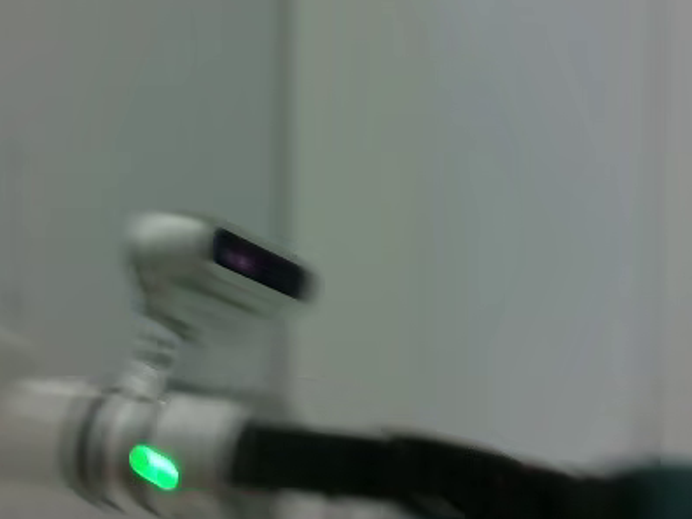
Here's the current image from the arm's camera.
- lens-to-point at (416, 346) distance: 111.2 centimeters
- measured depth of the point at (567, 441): 86.6 centimeters
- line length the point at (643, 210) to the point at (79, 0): 78.4 centimeters
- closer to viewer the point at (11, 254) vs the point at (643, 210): the point at (643, 210)
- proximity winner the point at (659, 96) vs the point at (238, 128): the point at (659, 96)
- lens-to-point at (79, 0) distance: 126.5 centimeters
